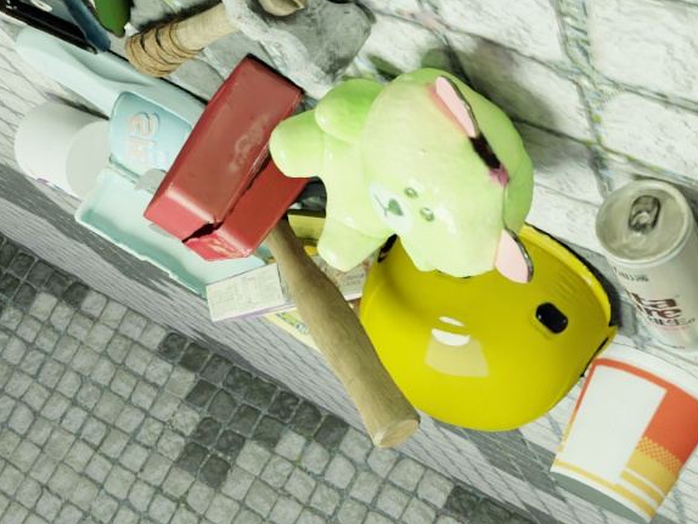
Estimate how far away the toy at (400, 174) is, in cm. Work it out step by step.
Edge pixels: (273, 161), (531, 161)
Actual span ~ 16.0 cm
Span in the image = 531 - 273 = 258 px
Focal length ~ 1120 px
Distance = focal length * actual span / span in the image = 1120 * 16.0 / 258 = 69.5 cm
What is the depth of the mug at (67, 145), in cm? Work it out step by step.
Edge pixels: (19, 124), (107, 166)
Actual span ~ 11.0 cm
Span in the image = sqrt((107 - 19)**2 + (166 - 124)**2) = 98 px
Distance = focal length * actual span / span in the image = 1120 * 11.0 / 98 = 125.7 cm
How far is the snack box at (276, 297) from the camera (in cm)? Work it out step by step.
Edge pixels: (206, 298), (367, 270)
Actual span ~ 15.3 cm
Span in the image = sqrt((367 - 206)**2 + (298 - 270)**2) = 163 px
Distance = focal length * actual span / span in the image = 1120 * 15.3 / 163 = 105.1 cm
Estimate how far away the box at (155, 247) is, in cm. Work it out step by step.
Edge pixels: (99, 174), (257, 267)
Actual span ~ 18.4 cm
Span in the image = sqrt((257 - 99)**2 + (267 - 174)**2) = 183 px
Distance = focal length * actual span / span in the image = 1120 * 18.4 / 183 = 112.6 cm
